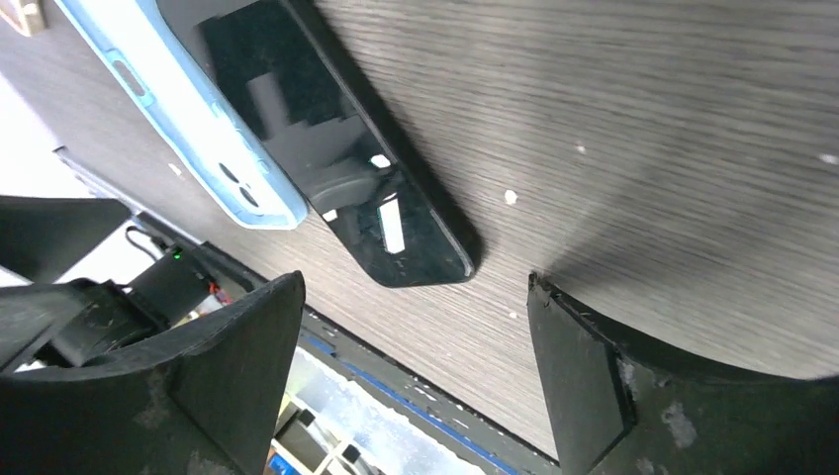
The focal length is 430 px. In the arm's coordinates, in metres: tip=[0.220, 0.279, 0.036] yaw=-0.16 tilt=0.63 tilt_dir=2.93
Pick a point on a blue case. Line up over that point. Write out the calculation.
Blue case: at (121, 25)
Where the gripper would land: (440, 256)
Gap right in the image ≈ -0.181 m
Gap up in the image ≈ 0.041 m
Image right, in the arm's axes = (cos(yaw), sin(yaw)) = (cos(-0.16), sin(-0.16)) = (0.987, -0.159)
Image up, in the arm's axes = (-sin(yaw), cos(yaw)) = (0.159, 0.987)
Move = gap right × image right + gap up × image up = -0.181 × (0.987, -0.159) + 0.041 × (0.159, 0.987) = (-0.172, 0.069) m
New position = tip + move = (0.220, 0.279) + (-0.172, 0.069) = (0.048, 0.348) m
Distance to move = √((-0.172)² + 0.069²) = 0.185 m
Lined up before the move (within 0.02 m)? 0.185 ≥ 0.02, so no
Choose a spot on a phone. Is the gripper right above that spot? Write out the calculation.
Phone: at (263, 45)
Where the gripper would land: (440, 256)
Gap right in the image ≈ -0.071 m
Gap up in the image ≈ 0.061 m
Image right, in the arm's axes = (cos(yaw), sin(yaw)) = (cos(-0.16), sin(-0.16)) = (0.987, -0.159)
Image up, in the arm's axes = (-sin(yaw), cos(yaw)) = (0.159, 0.987)
Move = gap right × image right + gap up × image up = -0.071 × (0.987, -0.159) + 0.061 × (0.159, 0.987) = (-0.060, 0.071) m
New position = tip + move = (0.220, 0.279) + (-0.060, 0.071) = (0.160, 0.350) m
Distance to move = √((-0.060)² + 0.071²) = 0.093 m
Lined up (within 0.02 m)? 0.093 ≥ 0.02, so no
